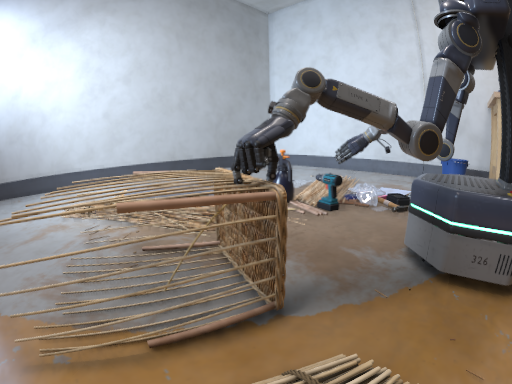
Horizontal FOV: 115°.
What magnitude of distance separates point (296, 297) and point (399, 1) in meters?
3.460

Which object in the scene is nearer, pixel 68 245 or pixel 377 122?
pixel 377 122

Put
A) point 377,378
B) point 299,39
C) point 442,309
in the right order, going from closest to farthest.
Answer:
point 377,378 → point 442,309 → point 299,39

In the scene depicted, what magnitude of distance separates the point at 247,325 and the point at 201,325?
0.090 meters

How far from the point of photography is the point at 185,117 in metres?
2.911

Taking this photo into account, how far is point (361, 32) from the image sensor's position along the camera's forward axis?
262.8cm

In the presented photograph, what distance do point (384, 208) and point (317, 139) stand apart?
2.304m

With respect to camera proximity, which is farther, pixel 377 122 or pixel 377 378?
pixel 377 122

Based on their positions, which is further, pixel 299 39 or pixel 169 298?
pixel 299 39

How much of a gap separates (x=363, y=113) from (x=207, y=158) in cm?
286.7

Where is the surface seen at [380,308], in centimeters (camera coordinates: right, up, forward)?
(27.4, -25.6, 47.4)

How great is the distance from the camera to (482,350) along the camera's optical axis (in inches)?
10.68

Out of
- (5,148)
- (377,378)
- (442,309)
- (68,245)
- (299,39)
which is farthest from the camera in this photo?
(299,39)

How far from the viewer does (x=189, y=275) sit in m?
0.651

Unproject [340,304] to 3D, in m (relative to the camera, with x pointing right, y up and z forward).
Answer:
(0.188, -0.250, 0.508)

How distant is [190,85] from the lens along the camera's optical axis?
288.1 centimetres

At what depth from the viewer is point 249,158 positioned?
1.505ft

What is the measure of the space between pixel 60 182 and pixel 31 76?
1.107 m

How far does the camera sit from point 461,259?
1.571ft

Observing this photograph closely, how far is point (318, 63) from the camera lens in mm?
3173

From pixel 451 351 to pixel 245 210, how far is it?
545 millimetres

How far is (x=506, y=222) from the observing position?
388 mm

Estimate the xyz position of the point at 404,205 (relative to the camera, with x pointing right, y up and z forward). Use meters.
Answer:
(0.863, -0.078, 1.309)
